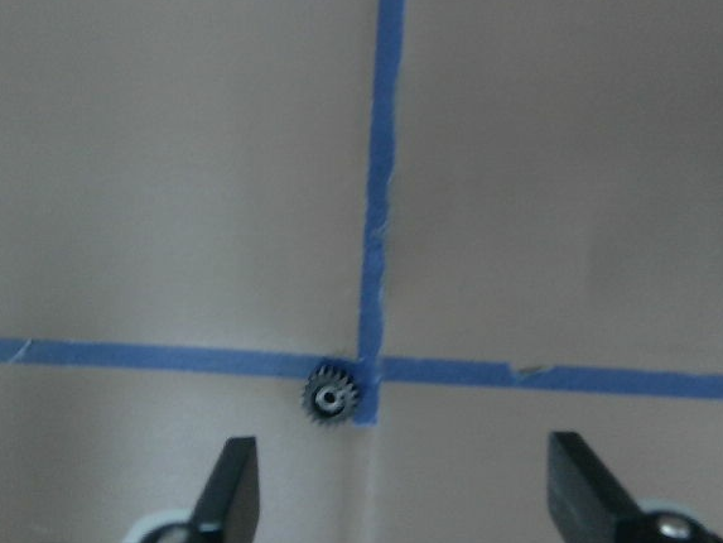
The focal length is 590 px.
Operator: Compute the distance from the fingertips to the small black toothed bearing gear seen at 331,397.
Robot: 3 inches
